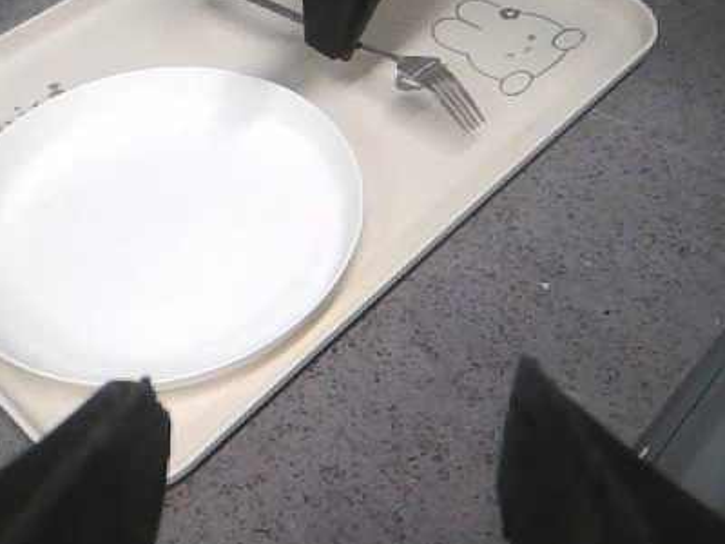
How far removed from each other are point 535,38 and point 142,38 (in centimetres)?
21.7

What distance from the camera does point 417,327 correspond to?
0.371m

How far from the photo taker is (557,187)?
0.416 metres

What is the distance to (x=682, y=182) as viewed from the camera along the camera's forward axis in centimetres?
41.7

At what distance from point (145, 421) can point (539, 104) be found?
371mm

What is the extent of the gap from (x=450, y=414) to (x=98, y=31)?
302 mm

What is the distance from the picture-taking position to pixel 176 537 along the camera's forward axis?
1.043ft

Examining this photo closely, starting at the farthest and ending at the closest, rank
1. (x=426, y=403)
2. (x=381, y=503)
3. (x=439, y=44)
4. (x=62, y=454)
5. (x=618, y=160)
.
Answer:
(x=439, y=44), (x=618, y=160), (x=426, y=403), (x=381, y=503), (x=62, y=454)

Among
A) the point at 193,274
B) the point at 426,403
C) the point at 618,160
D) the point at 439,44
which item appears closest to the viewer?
the point at 426,403

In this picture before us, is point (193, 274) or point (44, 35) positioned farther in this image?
point (44, 35)

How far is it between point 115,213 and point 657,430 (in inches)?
9.83

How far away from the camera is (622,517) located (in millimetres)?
87

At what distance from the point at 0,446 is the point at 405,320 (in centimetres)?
16.6

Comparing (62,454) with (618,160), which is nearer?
(62,454)

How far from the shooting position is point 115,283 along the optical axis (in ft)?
1.247

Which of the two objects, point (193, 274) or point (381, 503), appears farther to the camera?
point (193, 274)

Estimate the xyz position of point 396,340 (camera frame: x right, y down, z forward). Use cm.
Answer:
(1.4, 2.8, 36.7)

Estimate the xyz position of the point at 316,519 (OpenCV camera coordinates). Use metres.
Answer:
(-0.017, 0.088, 0.322)

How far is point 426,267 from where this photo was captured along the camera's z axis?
0.390 meters

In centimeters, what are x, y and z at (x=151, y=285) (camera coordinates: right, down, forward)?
(-9.1, 0.6, 37.9)

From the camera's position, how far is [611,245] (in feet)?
1.295

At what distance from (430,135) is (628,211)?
0.328 ft

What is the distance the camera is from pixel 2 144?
1.350 feet
